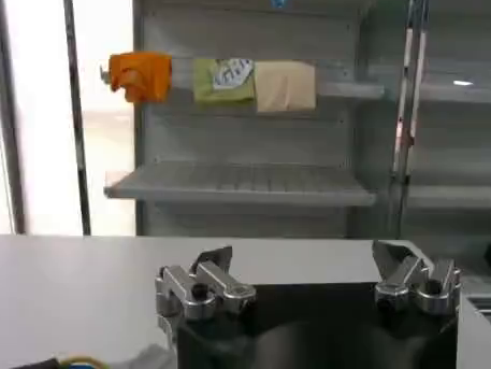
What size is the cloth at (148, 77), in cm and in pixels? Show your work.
Real size ≈ 18.2 cm
Opposite edges: (110, 77), (170, 77)
Size in pixels = 170 - 110 = 60 px
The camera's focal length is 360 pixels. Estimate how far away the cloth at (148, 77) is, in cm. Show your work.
Depth = focal length * real size / size in pixels = 360 * 18.2 / 60 = 109.2 cm
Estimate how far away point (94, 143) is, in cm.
170.1
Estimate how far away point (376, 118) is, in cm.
127.4
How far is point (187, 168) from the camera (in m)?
1.441
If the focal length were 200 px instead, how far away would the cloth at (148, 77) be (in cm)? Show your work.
Depth = focal length * real size / size in pixels = 200 * 18.2 / 60 = 60.7 cm
